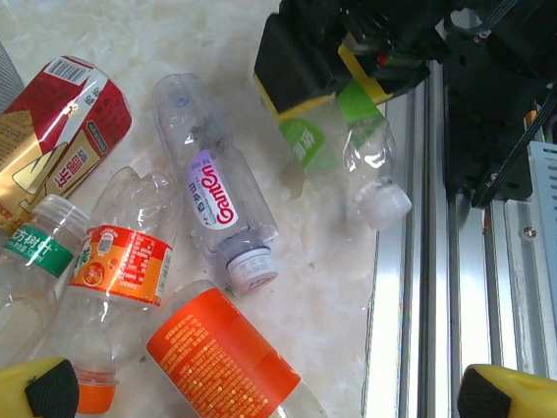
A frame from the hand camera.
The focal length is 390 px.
Picture a shutter sliding down over the image from the top. Which gets covered first: the purple-label bottle at 214,196 or the orange-label bottle at 218,379?
The purple-label bottle.
Suppose a pointer is wrongly resting on the green-label bottle at 350,149 instead of the orange-label bottle at 218,379. To fix it, should it slide right or left in the picture?
Left.
Counting sideways only, which of the purple-label bottle at 214,196 or the green-label bottle at 350,149 sits farther from the left side of the frame?
The green-label bottle.
Suppose the image is a map with north at the bottom. Is the purple-label bottle at 214,196 north of the orange-label bottle at 218,379?
No.
